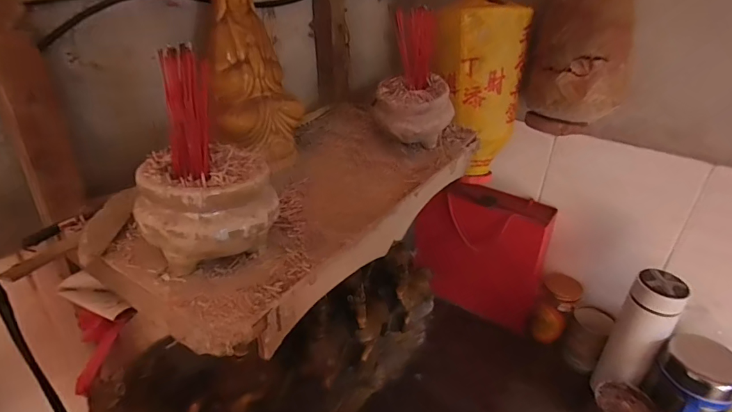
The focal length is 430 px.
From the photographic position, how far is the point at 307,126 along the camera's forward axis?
0.574 meters

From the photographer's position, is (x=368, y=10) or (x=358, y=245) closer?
(x=358, y=245)

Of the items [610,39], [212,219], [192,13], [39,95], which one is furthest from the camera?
[610,39]

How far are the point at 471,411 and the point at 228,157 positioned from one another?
566mm

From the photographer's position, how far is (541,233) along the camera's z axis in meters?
0.666

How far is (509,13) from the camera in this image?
52.0 cm

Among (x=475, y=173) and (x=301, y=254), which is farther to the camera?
(x=475, y=173)

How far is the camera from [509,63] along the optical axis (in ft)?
1.831

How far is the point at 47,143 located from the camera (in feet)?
1.081

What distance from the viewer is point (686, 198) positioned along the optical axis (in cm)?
60.3

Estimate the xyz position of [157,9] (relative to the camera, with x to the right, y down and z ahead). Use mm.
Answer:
(-195, -183, 403)

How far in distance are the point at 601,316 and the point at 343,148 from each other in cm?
50.1

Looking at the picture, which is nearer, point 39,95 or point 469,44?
point 39,95

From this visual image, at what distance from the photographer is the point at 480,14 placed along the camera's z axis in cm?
52.8

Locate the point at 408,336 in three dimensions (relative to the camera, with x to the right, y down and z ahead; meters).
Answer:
(0.072, 0.223, 0.734)

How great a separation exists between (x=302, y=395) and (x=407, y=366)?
288 mm

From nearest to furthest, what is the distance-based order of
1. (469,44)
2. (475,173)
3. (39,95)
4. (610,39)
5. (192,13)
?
(39,95) → (192,13) → (610,39) → (469,44) → (475,173)

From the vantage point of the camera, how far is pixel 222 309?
0.281 m

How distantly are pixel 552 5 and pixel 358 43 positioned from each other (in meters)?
0.282

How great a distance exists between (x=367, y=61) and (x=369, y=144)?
0.794ft

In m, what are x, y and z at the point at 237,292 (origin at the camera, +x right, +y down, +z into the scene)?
(-0.089, 0.059, 0.297)

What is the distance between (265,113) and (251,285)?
199 millimetres

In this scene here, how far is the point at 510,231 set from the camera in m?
0.684
